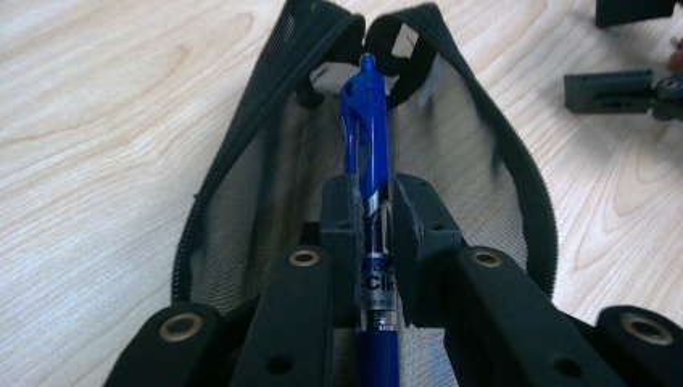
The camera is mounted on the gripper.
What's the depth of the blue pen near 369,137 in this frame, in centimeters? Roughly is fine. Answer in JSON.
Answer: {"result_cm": 12}
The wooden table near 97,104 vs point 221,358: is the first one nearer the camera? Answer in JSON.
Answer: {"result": false}
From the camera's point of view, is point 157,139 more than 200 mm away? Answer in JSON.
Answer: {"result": false}
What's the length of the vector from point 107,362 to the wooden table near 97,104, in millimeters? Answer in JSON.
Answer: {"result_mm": 117}
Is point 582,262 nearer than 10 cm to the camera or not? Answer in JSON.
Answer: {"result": false}
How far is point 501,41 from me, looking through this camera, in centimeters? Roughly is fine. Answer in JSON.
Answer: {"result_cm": 22}
